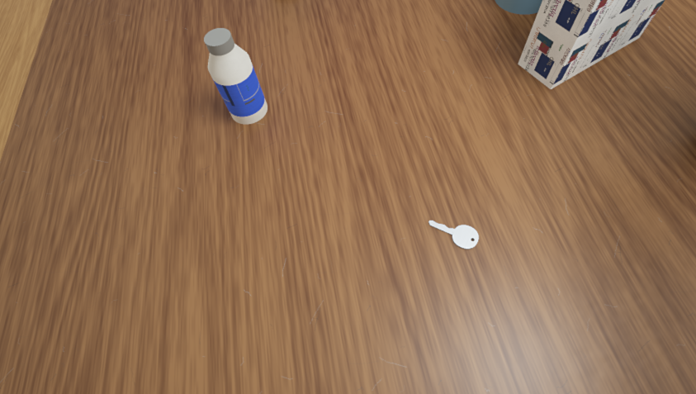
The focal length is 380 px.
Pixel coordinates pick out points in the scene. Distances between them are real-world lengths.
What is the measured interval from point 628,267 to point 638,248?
0.084 feet

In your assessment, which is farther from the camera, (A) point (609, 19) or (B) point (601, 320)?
(A) point (609, 19)

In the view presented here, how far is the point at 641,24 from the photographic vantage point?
19.62 inches

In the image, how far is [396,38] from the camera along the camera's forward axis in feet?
1.870

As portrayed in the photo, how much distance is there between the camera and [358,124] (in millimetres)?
495

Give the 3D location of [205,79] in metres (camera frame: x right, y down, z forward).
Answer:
(-0.208, -0.172, 0.558)

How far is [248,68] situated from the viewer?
450mm

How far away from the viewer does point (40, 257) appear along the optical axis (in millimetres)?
435

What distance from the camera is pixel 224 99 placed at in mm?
477

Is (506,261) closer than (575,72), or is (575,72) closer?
(506,261)

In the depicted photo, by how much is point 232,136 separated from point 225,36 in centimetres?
12.8

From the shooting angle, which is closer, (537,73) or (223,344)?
(223,344)

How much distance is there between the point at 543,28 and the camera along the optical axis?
461 mm

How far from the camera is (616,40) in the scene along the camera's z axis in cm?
49.3

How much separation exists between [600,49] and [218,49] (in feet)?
1.542

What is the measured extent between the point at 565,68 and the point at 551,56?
0.072ft

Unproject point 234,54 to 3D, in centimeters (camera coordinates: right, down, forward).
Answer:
(-12.9, -16.1, 43.1)

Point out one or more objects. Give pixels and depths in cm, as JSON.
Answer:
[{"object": "bottle", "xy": [234, 78], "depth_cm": 44.2}, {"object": "key", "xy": [459, 234], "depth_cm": 40.6}]
